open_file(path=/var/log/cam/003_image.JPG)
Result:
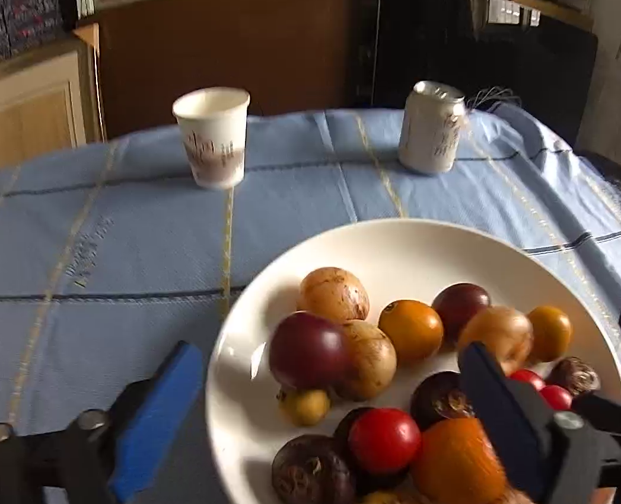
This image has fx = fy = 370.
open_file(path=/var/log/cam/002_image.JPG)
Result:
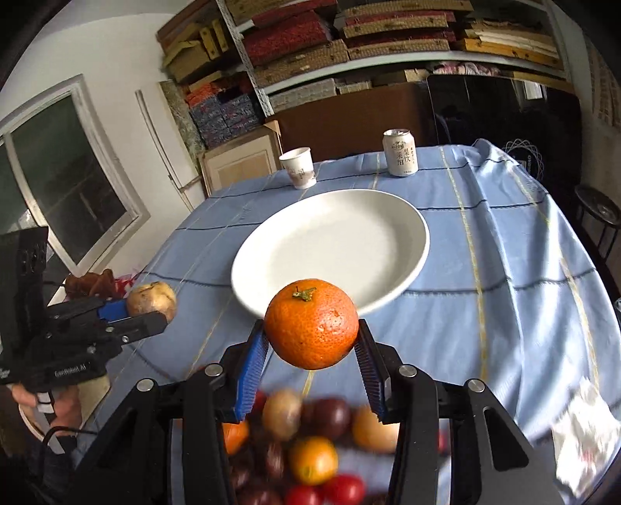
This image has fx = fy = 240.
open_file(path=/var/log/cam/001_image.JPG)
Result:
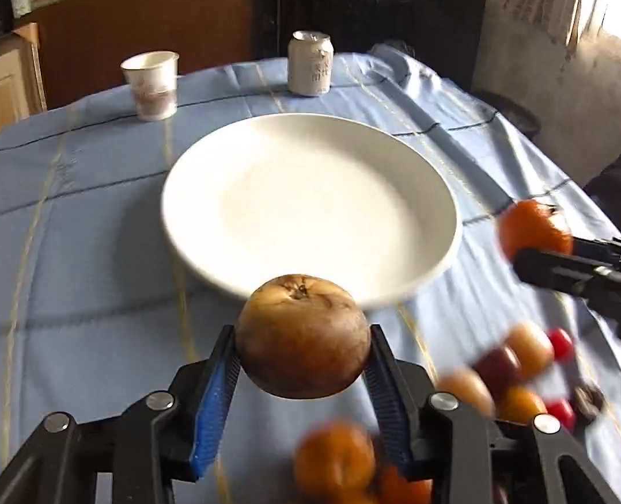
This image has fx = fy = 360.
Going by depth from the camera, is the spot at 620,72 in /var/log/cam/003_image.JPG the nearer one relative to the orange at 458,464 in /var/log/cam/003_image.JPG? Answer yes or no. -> No
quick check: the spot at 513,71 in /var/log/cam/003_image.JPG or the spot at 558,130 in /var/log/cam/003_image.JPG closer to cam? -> The spot at 513,71 in /var/log/cam/003_image.JPG
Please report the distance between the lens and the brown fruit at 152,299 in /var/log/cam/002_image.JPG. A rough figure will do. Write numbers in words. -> One hundred fifty-eight millimetres
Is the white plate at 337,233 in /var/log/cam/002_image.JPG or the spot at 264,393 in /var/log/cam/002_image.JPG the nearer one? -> The spot at 264,393 in /var/log/cam/002_image.JPG
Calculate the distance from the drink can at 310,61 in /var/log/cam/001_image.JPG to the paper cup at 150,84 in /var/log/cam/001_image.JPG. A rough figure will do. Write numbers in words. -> Two hundred twenty-two millimetres
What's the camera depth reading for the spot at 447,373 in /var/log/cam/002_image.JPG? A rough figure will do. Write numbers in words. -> One hundred sixty-seven millimetres
